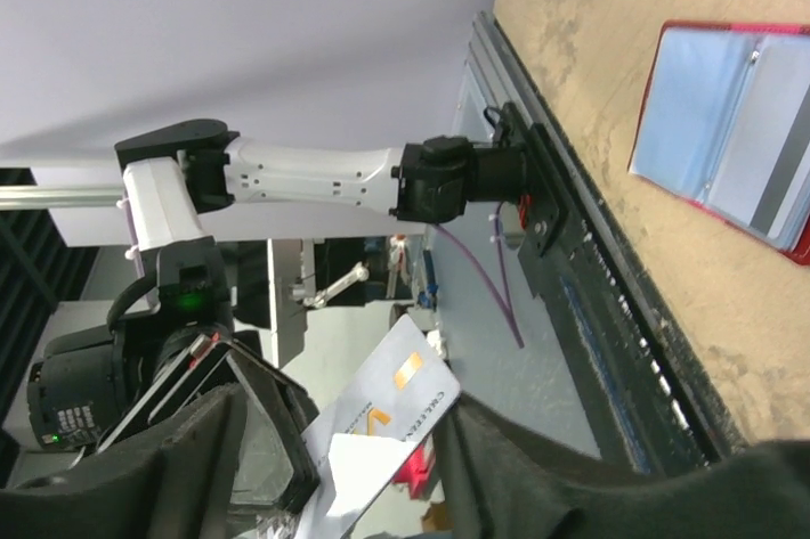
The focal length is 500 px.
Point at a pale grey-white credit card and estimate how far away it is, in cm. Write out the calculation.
Pixel: (370, 427)
Edge pixels: (302, 510), (434, 350)
Span in pixels = √((434 - 302)² + (510 - 350)²) = 207 px
Physical span ≈ 6.4 cm
Distance from the camera = focal length · physical span / span in pixels = 500 · 6.4 / 207 = 15.5 cm
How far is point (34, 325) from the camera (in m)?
3.285
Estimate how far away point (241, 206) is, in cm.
111.7
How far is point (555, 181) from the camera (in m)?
0.492
